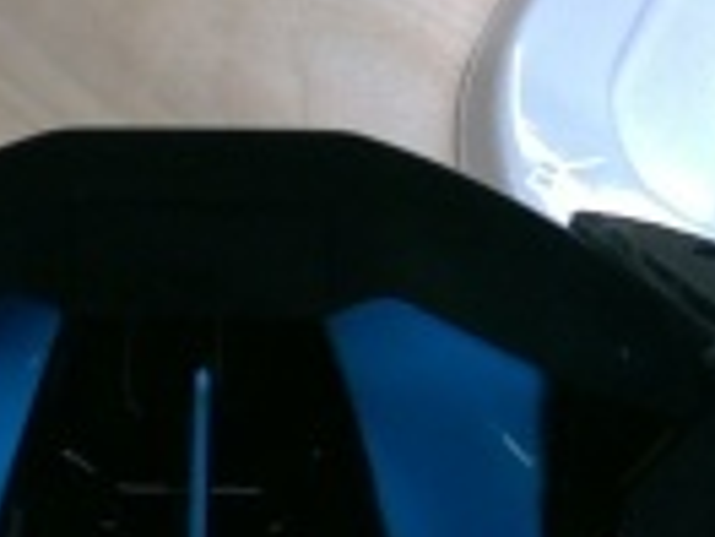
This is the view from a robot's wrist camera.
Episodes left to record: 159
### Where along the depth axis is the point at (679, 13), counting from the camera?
Around 8.5 inches.

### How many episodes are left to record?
159 episodes

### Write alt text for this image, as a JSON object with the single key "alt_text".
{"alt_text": "Blurry close-up of a black and blue angular object over a pale wood-look surface, with a glossy white rounded object in the corner"}

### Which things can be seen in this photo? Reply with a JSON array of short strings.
["black angular object with blue parts", "shiny white rounded object", "light wood-look surface", "dark piece at the right edge"]

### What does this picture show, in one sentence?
A blurry close-up of a black angular object with blue parts, in front of a light wood-look surface with a shiny white rounded object at the upper right.

